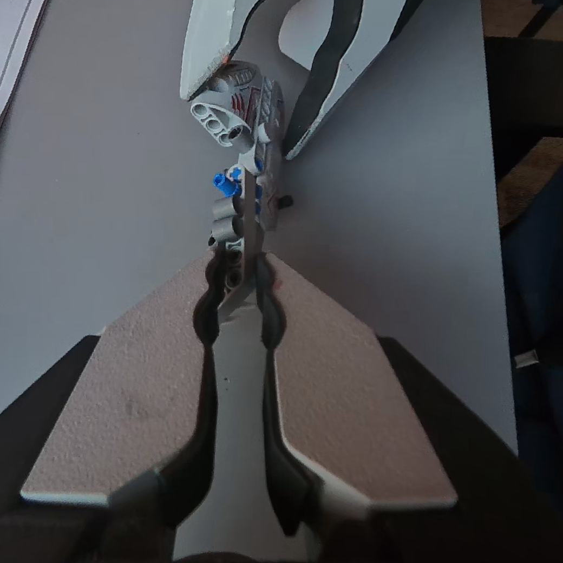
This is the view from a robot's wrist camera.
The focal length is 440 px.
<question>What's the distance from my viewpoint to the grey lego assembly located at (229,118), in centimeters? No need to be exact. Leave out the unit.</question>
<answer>17</answer>
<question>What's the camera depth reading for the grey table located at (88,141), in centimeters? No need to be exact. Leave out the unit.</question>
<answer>20</answer>
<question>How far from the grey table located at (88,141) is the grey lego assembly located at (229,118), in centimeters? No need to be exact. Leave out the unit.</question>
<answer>8</answer>
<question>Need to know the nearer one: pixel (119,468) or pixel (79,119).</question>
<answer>pixel (119,468)</answer>
